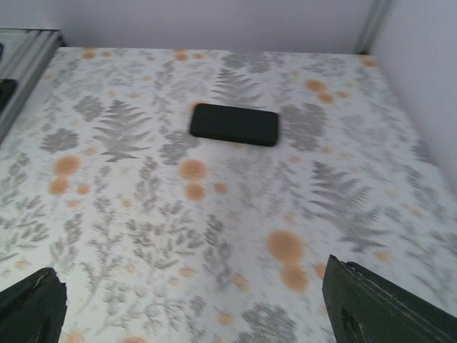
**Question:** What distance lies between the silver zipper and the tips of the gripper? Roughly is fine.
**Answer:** I don't see a silver zipper.

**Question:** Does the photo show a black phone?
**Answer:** yes

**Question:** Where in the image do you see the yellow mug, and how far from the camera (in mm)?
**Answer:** I can't find the yellow mug in this picture.

